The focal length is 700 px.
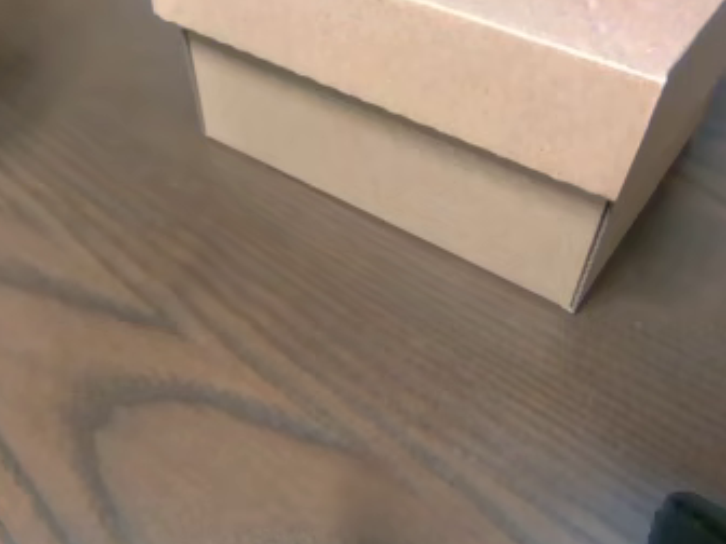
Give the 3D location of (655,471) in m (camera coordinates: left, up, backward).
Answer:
(-0.094, -0.064, -0.230)

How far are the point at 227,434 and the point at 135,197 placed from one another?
0.13 m

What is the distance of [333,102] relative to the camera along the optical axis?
0.907 feet

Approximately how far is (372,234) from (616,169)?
114mm

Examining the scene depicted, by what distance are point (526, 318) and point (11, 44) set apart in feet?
1.10

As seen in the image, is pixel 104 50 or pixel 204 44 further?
pixel 104 50

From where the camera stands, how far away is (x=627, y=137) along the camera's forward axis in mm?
204

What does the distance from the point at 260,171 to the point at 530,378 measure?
15.5cm

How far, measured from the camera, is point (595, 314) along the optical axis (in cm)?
27.2

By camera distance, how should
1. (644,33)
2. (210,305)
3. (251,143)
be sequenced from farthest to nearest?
(251,143)
(210,305)
(644,33)

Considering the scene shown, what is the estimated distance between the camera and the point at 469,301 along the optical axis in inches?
10.87

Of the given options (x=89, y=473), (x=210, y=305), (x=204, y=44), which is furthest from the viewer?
(x=204, y=44)

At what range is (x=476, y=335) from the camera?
10.44 inches

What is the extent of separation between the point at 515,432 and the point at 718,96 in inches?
8.80

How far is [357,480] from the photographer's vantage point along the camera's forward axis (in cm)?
22.7

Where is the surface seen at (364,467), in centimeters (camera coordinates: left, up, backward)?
(0.0, -6.5, -23.0)

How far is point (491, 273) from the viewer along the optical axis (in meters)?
0.29

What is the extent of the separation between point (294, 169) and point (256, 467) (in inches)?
5.59

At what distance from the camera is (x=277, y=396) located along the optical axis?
0.812 feet

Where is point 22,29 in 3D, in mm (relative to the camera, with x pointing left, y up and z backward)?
(205, 147, -411)

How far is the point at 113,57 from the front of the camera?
391mm

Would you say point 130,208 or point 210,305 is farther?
point 130,208

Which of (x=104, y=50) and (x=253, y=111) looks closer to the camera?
(x=253, y=111)
